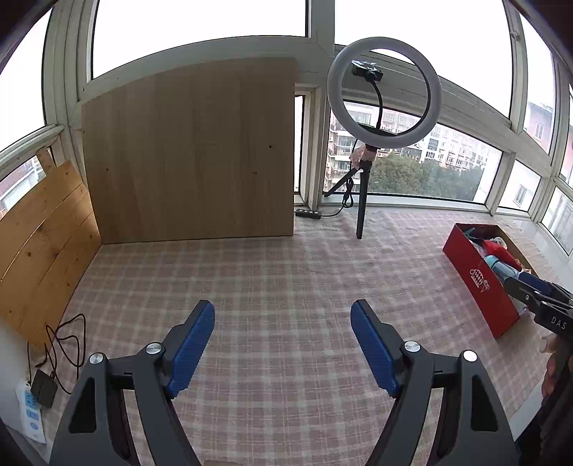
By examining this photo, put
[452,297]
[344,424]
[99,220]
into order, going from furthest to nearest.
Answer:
[99,220]
[452,297]
[344,424]

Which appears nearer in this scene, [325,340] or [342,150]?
[325,340]

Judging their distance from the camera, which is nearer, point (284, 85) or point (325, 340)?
point (325, 340)

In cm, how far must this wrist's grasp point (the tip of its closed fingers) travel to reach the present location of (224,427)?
23.7

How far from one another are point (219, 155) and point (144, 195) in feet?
0.689

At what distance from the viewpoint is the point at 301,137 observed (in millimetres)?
529

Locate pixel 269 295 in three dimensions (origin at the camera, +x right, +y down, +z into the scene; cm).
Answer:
(-2.5, 9.4, 38.8)

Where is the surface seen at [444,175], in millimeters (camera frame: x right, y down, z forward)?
(596, -252, 622)

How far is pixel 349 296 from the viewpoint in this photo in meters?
0.387

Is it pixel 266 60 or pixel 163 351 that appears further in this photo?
pixel 266 60

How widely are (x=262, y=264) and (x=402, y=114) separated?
1.867 feet

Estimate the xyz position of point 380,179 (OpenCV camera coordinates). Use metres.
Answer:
(0.313, -0.206, 0.635)

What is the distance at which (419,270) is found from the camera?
1.424ft

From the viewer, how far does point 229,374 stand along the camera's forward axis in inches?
10.72

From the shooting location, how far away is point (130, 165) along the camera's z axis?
399 mm

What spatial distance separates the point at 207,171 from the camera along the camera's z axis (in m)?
0.433

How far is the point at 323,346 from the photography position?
31.2 centimetres

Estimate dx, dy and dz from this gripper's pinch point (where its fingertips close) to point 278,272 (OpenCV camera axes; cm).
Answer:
(-0.9, 2.3, 30.1)

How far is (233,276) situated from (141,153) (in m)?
0.348

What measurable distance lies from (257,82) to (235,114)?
0.083m

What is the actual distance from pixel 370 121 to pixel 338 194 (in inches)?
9.60

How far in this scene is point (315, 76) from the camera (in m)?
0.374

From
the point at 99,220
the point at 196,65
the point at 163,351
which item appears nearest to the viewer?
the point at 163,351

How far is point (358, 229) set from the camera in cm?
51.5

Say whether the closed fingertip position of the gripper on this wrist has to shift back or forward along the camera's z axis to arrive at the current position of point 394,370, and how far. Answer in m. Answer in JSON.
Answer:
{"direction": "back", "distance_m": 0.068}

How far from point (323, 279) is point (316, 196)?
0.835 ft

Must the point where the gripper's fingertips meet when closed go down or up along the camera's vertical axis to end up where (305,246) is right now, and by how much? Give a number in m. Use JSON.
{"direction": "up", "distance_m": 0.029}
